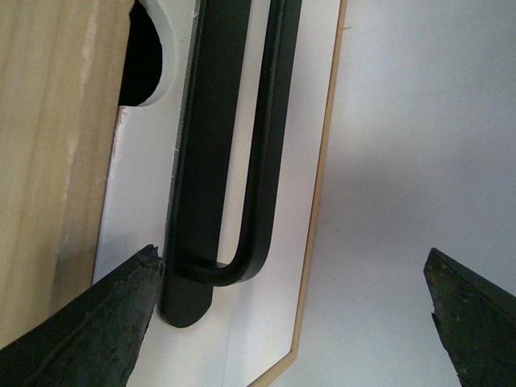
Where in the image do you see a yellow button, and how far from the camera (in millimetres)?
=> Not in the image.
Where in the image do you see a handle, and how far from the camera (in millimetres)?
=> (x=262, y=145), 114 millimetres
